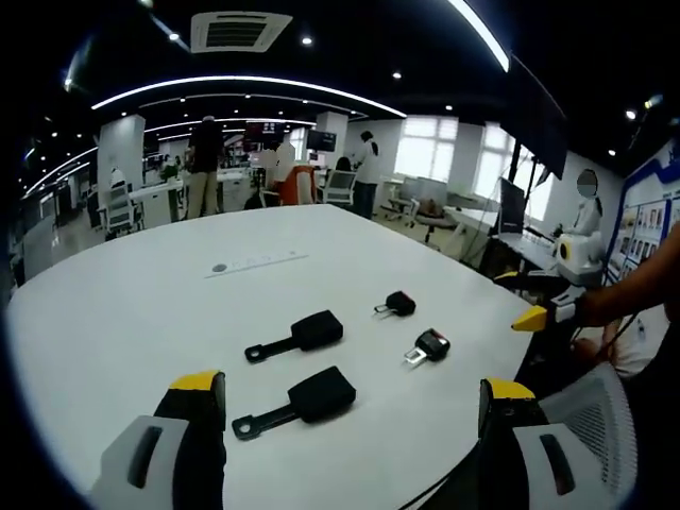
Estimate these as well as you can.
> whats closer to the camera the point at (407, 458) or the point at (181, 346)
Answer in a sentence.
In the depth comparison of the point at (407, 458) and the point at (181, 346), the closer one is the point at (407, 458).
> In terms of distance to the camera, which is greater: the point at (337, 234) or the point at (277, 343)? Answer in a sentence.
Depth comparison of the point at (337, 234) and the point at (277, 343): the farther is the point at (337, 234).
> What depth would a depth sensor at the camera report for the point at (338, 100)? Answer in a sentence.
The scene depth at the point at (338, 100) is 436.9 centimeters.
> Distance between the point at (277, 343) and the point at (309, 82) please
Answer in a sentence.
As the crow flies, the point at (277, 343) to the point at (309, 82) is 510.7 centimeters.
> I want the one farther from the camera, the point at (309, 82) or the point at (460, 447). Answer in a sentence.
Between the point at (309, 82) and the point at (460, 447), the object deeper in the scene is the point at (309, 82).
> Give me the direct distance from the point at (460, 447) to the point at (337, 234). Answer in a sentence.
Between the point at (460, 447) and the point at (337, 234), the distance is 75.6 centimeters.
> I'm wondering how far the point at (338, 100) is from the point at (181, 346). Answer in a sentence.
The point at (338, 100) lies at a distance from the point at (181, 346) of about 603.9 centimeters.
